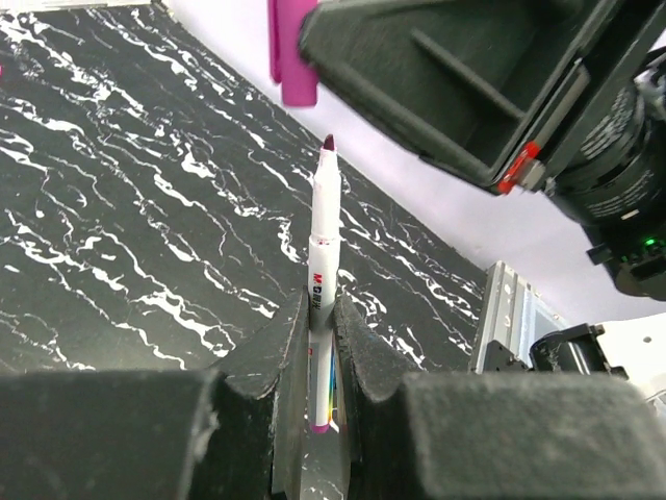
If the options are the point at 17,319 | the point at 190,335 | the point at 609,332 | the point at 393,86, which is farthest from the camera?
the point at 609,332

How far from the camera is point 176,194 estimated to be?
441mm

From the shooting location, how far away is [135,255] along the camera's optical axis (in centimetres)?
37.3

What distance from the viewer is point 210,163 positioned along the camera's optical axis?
497 millimetres

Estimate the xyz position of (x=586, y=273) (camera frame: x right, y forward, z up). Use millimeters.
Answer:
(423, 656, -34)

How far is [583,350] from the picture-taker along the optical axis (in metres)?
0.39

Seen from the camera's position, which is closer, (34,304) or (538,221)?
(34,304)

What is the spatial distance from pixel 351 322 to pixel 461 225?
623 mm

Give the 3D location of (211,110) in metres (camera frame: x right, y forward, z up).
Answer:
(-0.157, 0.562, 0.195)

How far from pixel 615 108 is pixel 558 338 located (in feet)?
1.02

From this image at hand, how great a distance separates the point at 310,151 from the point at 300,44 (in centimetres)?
52.2

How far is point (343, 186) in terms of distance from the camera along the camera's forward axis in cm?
60.9

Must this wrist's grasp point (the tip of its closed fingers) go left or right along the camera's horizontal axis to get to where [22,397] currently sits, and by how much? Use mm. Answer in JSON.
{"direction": "left", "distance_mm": 23}

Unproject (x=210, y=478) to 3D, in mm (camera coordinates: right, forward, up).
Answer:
(-11, 39, -22)

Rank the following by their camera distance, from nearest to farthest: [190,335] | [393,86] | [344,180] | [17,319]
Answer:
[393,86]
[17,319]
[190,335]
[344,180]

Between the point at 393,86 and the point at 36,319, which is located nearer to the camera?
the point at 393,86

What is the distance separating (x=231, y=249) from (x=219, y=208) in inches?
2.22

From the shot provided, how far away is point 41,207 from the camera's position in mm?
354

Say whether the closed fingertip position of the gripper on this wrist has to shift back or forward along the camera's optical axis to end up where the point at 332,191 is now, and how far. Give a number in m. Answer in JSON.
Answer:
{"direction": "back", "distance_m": 0.027}

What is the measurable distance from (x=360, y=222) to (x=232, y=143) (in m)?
0.20

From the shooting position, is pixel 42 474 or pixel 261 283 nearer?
pixel 42 474

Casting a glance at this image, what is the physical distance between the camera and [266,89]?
67.0cm

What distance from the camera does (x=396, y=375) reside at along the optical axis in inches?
3.08

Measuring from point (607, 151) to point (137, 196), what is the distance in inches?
15.48

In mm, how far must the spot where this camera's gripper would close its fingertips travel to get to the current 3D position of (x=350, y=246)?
387

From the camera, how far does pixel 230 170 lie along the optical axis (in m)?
0.51

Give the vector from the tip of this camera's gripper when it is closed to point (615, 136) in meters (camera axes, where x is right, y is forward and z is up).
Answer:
(0.124, 0.021, 0.068)
